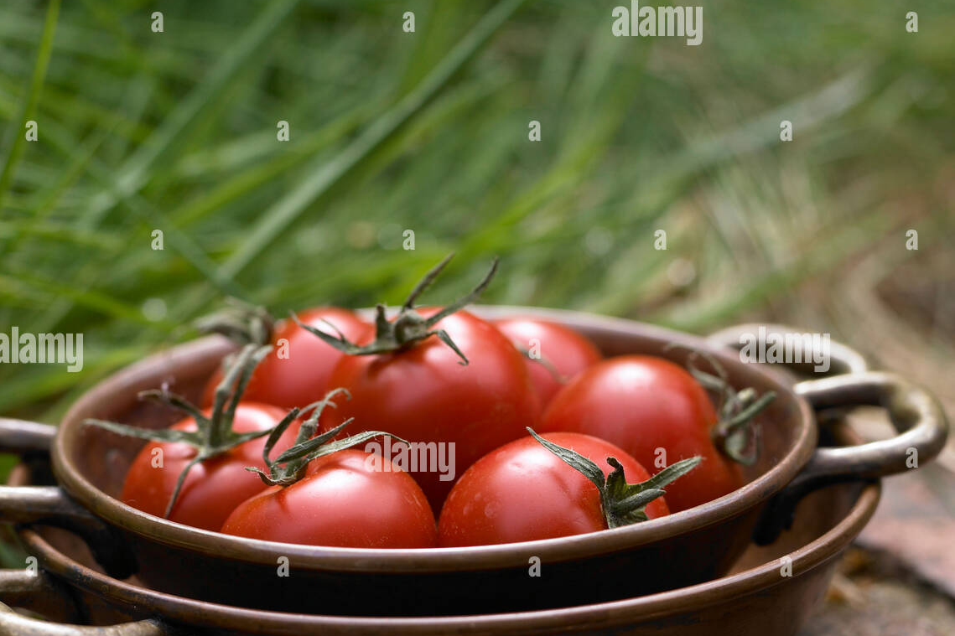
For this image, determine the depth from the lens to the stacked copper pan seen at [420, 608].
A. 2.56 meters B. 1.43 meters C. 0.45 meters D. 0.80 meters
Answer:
C
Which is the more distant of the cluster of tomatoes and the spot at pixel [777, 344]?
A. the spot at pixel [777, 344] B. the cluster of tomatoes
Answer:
A
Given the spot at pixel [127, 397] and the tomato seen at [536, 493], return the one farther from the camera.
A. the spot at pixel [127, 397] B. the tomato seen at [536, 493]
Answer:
A
